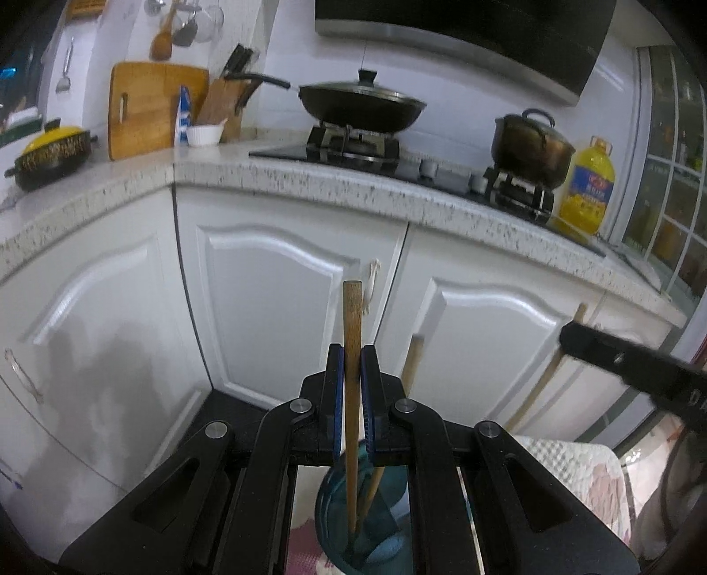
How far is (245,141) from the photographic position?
0.718m

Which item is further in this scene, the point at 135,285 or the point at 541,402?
the point at 541,402

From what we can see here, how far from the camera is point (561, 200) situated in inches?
28.73

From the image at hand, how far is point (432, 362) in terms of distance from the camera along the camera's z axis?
1.745 ft

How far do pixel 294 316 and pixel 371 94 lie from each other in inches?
19.13

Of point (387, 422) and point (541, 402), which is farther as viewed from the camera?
point (541, 402)

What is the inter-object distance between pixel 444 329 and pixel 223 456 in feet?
1.561

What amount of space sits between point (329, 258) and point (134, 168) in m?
0.411

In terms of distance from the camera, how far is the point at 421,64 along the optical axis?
25.44 inches

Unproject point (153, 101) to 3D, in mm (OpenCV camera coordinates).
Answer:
(-537, -513, 457)

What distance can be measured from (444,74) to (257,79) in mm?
594

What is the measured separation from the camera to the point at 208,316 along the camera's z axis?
594 millimetres

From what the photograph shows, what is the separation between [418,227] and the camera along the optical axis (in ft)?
1.297

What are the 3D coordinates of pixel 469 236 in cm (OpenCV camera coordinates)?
(17.3, -7.6, 36.3)

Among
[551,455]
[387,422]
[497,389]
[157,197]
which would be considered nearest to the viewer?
[387,422]

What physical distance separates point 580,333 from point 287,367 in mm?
612

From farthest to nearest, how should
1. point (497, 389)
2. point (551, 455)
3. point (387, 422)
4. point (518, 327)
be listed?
point (497, 389), point (518, 327), point (551, 455), point (387, 422)

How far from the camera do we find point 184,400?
24.54 inches

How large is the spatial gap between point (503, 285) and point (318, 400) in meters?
0.432

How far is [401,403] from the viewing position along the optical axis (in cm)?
7.9

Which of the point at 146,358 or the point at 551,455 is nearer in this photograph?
the point at 551,455

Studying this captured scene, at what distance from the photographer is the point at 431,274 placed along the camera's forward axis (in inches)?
17.03

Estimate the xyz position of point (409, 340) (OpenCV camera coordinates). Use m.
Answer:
(0.116, 0.100, 0.513)
